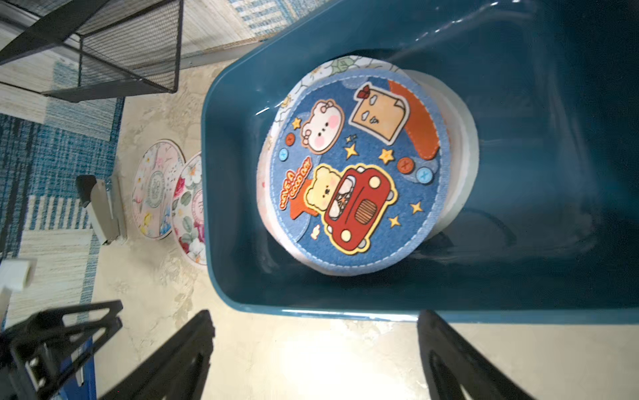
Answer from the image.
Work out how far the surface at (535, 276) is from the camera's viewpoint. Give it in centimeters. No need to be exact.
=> Roughly 17 cm
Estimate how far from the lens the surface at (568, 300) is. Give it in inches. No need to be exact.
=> Roughly 5 in
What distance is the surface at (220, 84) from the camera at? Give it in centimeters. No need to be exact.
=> Roughly 26 cm
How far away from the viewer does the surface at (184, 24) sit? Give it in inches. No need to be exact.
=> Roughly 14 in
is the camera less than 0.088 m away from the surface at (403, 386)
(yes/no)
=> No
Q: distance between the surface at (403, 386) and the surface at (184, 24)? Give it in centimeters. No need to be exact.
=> Roughly 55 cm
